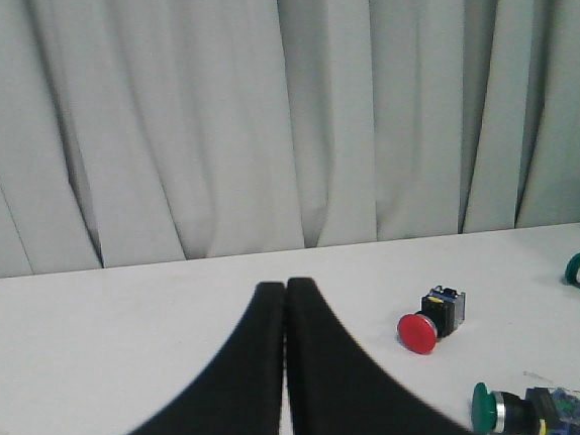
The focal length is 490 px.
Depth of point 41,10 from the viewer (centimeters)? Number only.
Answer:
55.1
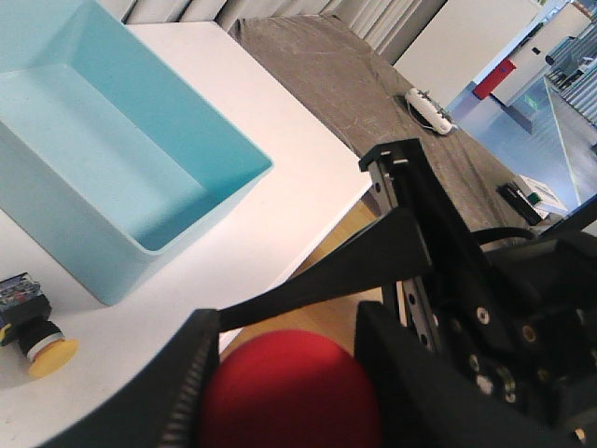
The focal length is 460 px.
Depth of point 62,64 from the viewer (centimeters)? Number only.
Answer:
59.7
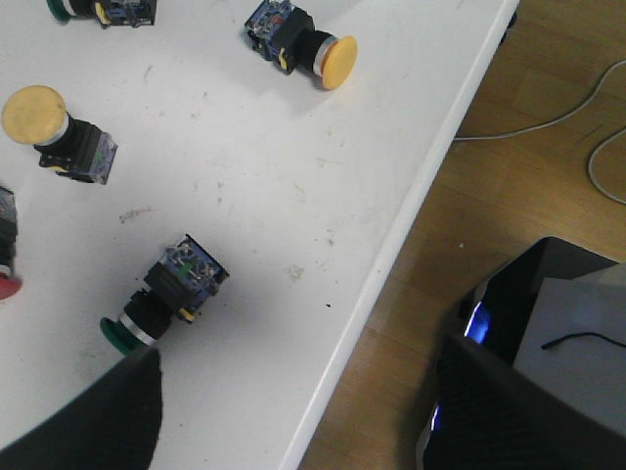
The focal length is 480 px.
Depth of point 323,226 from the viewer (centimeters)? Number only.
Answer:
32.8
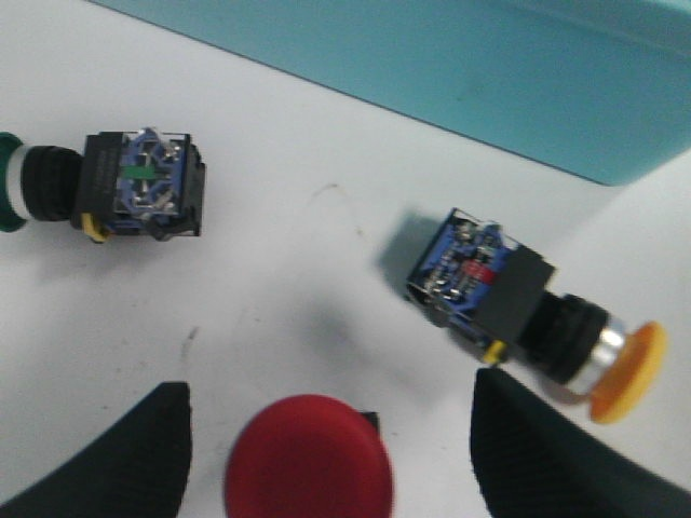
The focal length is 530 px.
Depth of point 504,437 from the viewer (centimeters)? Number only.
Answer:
9.0
